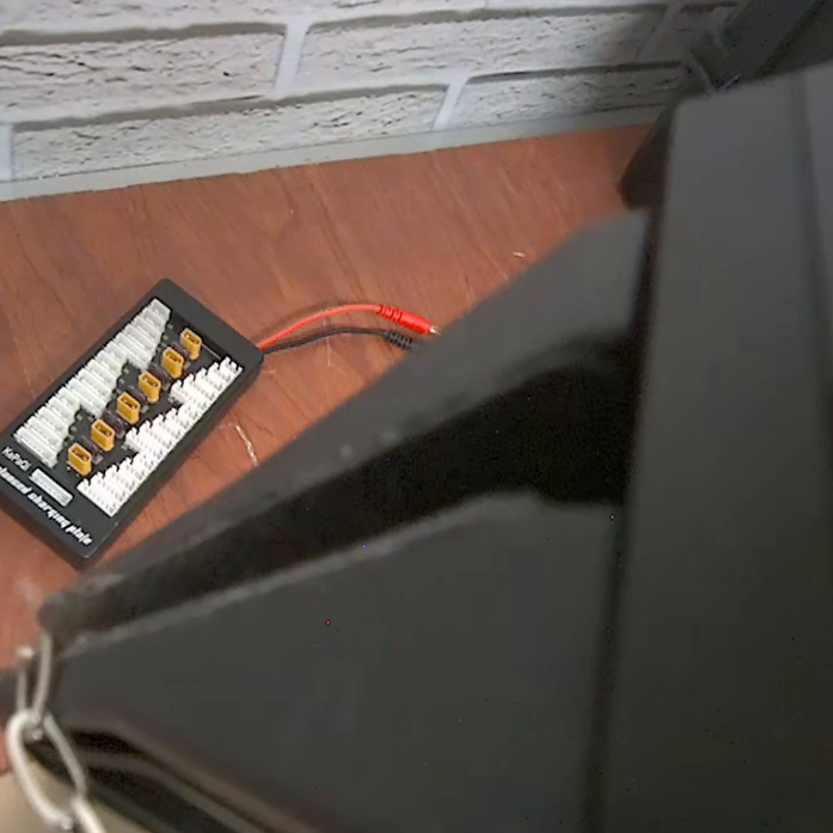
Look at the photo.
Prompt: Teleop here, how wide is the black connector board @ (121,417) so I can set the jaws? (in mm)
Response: 70 mm

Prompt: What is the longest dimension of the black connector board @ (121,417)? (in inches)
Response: 5.6 in

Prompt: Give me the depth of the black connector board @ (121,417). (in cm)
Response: 39.0 cm

